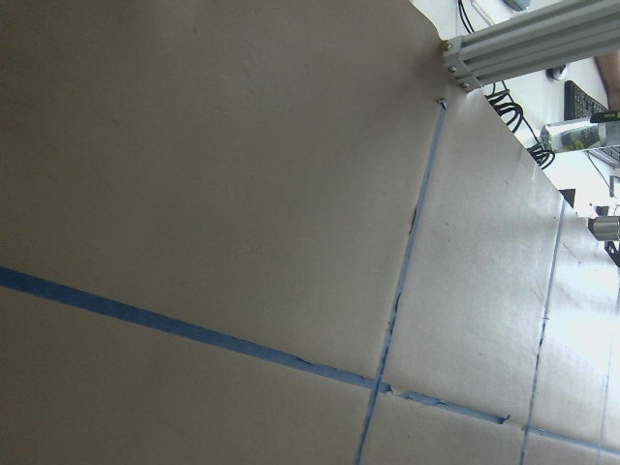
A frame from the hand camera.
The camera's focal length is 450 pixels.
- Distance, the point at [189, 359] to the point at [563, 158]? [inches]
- 41.2 inches
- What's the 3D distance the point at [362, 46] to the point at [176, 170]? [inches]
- 9.5 inches
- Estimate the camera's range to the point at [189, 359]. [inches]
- 12.4 inches
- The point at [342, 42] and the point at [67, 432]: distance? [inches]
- 14.9 inches
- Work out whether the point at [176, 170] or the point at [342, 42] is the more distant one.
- The point at [342, 42]
